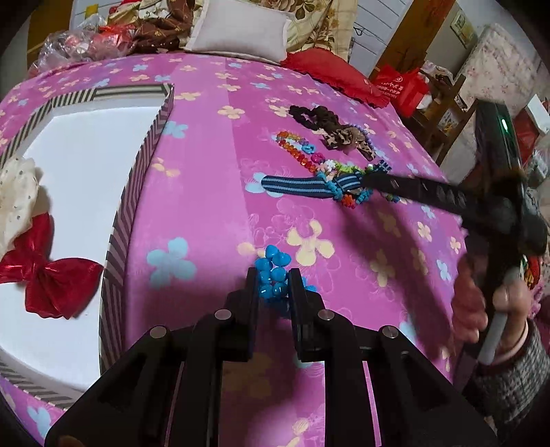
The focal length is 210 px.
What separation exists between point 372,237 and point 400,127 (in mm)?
644

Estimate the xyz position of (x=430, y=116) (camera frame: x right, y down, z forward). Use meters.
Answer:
(0.956, -0.655, 0.883)

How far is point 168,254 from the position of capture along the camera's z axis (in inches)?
5.48

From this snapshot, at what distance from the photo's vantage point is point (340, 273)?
0.586ft

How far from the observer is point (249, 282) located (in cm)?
10.5

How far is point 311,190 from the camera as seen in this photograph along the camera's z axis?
21.6 centimetres

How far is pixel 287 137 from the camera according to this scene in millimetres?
271

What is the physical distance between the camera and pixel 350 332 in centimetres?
6.8

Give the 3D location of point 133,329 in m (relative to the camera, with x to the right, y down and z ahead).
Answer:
(-0.088, 0.067, 0.102)

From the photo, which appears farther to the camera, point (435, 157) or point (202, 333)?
point (435, 157)

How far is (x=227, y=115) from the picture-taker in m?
0.265

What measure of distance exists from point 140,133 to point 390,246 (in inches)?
12.60

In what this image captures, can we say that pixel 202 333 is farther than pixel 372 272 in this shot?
No

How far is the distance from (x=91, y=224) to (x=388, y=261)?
0.946 ft

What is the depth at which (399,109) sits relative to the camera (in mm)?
891

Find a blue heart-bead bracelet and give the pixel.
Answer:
(273, 271)

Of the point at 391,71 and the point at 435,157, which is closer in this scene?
the point at 391,71

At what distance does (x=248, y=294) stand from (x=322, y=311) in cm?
3.5
